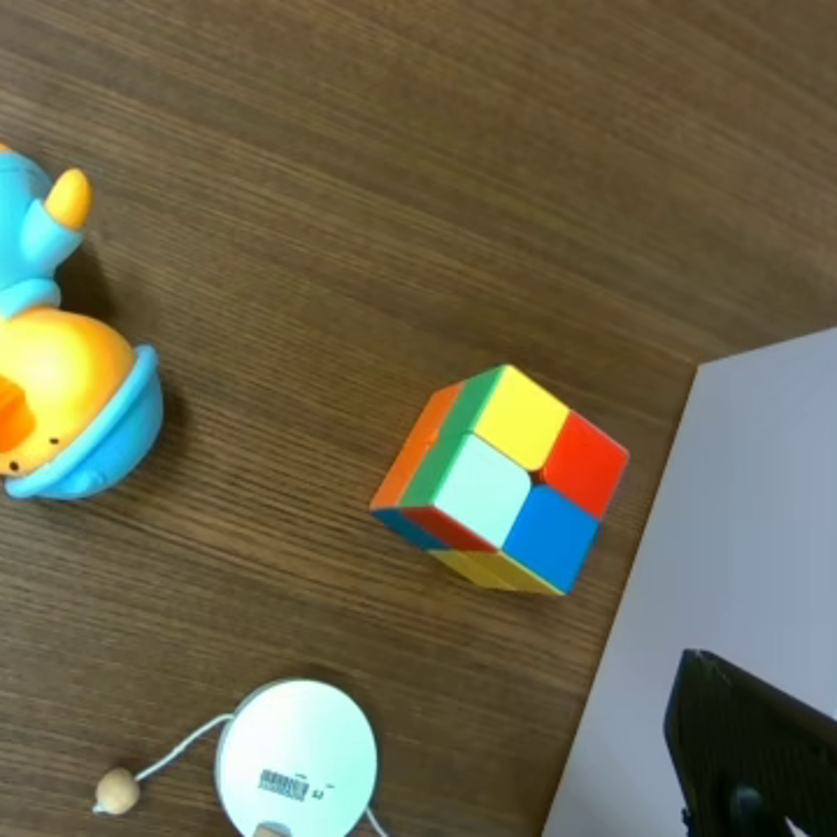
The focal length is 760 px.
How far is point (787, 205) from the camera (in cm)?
33.4
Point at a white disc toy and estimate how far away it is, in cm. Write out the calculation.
Pixel: (298, 756)
Opposite edges: (215, 757), (377, 757)
Size in the image = 377 − 215 = 162 px
Real size ≈ 5.1 cm
Distance = focal length × real size ÷ size in the image = 760 × 5.1 ÷ 162 = 23.9 cm
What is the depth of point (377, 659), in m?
0.25
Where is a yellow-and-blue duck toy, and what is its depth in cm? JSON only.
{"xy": [8, 303], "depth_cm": 19.0}
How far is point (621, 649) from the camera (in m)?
0.26
